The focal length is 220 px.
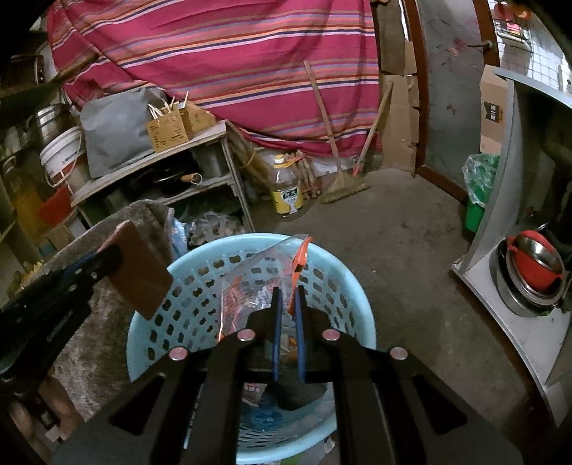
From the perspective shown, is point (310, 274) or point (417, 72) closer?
point (310, 274)

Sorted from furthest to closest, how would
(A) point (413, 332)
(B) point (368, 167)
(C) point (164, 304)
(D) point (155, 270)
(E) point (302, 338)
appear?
(B) point (368, 167) → (A) point (413, 332) → (C) point (164, 304) → (D) point (155, 270) → (E) point (302, 338)

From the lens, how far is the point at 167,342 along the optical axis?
0.734 ft

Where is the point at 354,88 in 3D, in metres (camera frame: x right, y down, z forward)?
(0.411, -0.892, 1.081)

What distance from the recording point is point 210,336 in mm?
309

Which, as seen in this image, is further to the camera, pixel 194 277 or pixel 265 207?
pixel 265 207

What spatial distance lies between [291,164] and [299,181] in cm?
12.7

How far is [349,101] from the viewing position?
1.128 metres

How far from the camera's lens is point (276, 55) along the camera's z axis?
87.2 cm

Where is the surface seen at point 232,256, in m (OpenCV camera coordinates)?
(-0.073, 0.028, 0.287)

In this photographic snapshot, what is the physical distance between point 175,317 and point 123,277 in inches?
4.95

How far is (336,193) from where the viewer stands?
1240 mm

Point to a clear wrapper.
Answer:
(257,283)

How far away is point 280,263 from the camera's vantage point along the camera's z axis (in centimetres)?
15.4

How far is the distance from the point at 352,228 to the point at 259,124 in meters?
0.735

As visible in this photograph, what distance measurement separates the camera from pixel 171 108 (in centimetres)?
64.8

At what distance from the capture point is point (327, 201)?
1221mm

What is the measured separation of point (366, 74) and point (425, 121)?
47.1 cm
